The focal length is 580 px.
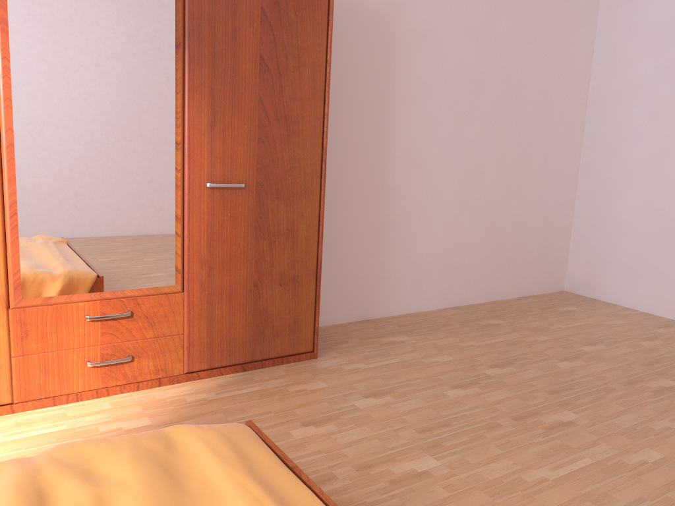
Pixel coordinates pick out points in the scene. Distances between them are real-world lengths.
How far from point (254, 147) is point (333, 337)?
129 centimetres

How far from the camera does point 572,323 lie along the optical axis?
155 inches

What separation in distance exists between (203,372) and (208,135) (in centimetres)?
109

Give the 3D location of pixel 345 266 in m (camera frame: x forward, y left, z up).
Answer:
(3.63, -0.05, -0.08)

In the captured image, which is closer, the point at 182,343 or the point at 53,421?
the point at 53,421

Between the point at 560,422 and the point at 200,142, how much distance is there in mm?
1945

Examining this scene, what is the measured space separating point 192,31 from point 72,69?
510 mm

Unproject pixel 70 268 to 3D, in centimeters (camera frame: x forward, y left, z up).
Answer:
(232, 106, -6)

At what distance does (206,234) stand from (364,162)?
4.29ft

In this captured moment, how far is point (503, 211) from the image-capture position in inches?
171

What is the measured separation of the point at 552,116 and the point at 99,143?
340 centimetres

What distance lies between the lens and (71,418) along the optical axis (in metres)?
2.29

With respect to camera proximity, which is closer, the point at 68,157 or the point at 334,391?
the point at 68,157

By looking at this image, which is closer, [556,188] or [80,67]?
[80,67]

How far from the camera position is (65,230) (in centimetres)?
228

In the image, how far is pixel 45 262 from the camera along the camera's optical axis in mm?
2265

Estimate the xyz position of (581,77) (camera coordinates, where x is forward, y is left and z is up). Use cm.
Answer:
(454, -189, 136)

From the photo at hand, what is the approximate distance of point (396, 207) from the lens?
3.77 meters

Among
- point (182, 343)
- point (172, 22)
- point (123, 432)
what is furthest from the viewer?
point (182, 343)

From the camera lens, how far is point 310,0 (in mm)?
2683

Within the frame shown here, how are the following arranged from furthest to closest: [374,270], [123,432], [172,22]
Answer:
1. [374,270]
2. [172,22]
3. [123,432]

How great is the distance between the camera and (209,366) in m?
2.74

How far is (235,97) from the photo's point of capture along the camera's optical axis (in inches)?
101
